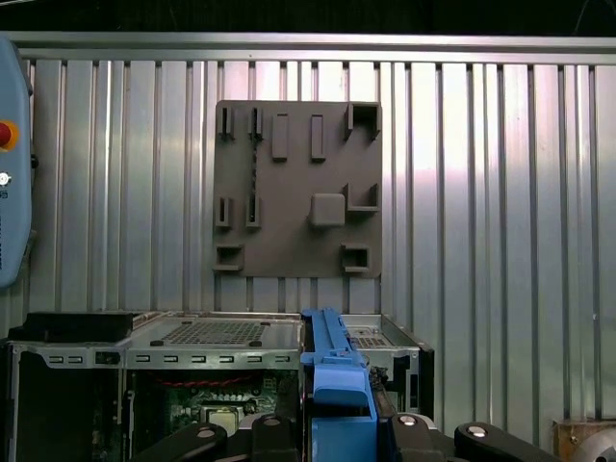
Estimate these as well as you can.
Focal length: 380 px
the grey holder plate width (real) (inches) = 8
estimated depth of the grey holder plate (inches) = 18
